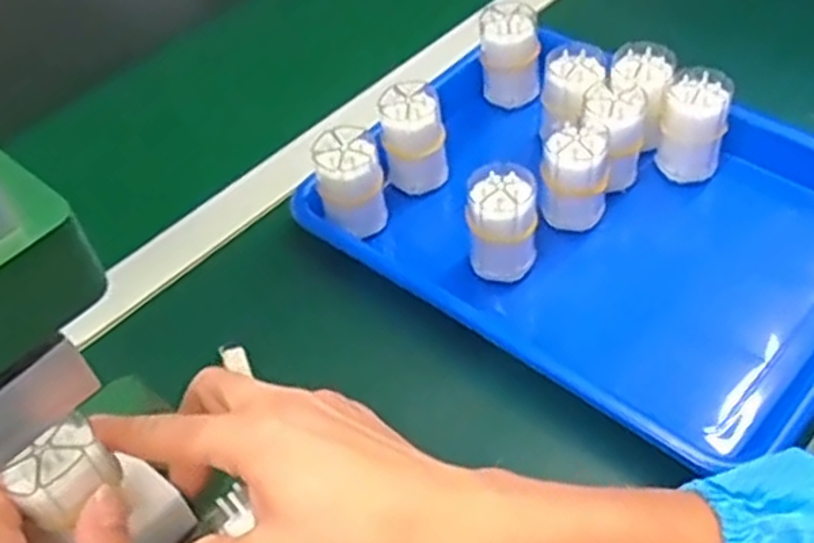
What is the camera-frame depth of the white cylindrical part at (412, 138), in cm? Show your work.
Opposite edges: (407, 81), (419, 195)
Actual span parallel to the image plane ≈ 7.3 cm
Span in pixels = √((419 - 407)² + (195 - 81)²) = 115 px
Focal length ≈ 890 px
Depth = focal length × actual span / span in pixels = 890 × 7.3 / 115 = 56.5 cm
